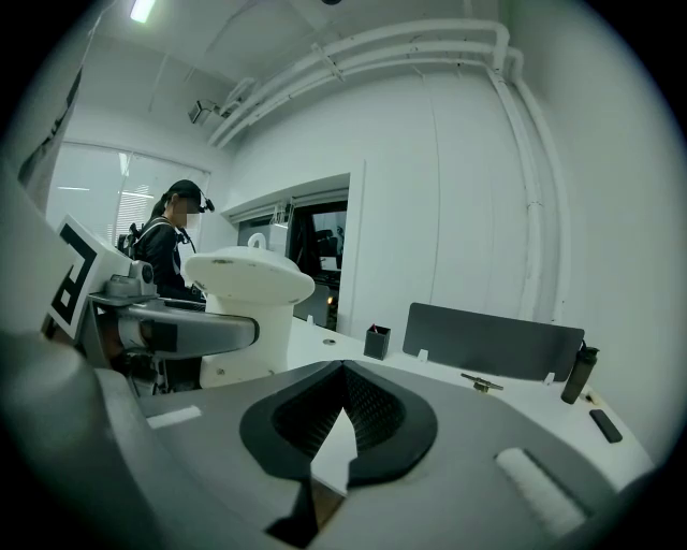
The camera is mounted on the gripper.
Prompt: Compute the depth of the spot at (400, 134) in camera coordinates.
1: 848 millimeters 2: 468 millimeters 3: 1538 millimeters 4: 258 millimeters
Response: 1

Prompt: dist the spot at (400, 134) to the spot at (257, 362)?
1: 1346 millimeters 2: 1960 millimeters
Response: 1

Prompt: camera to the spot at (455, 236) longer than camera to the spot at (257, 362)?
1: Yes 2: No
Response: 1

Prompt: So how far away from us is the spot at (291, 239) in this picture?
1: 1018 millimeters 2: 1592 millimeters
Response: 2

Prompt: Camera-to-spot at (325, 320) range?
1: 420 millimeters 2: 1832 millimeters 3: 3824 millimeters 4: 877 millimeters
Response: 4

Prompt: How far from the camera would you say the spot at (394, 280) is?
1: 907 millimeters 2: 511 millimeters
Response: 1

